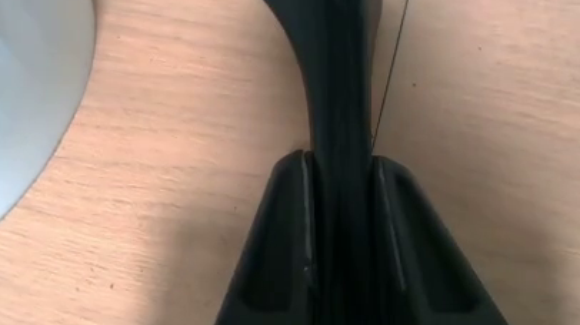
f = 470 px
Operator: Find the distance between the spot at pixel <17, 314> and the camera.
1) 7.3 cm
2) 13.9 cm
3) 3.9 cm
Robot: 2
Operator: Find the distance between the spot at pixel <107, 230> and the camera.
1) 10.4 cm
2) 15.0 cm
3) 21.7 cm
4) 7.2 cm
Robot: 2
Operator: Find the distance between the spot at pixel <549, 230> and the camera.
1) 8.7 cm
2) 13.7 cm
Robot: 2
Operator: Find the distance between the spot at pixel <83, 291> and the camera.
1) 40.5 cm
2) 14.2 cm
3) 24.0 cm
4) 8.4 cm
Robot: 2
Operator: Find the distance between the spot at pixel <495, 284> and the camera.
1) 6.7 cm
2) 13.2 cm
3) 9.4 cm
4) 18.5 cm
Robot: 2
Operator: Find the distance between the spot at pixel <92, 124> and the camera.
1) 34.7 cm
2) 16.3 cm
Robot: 2
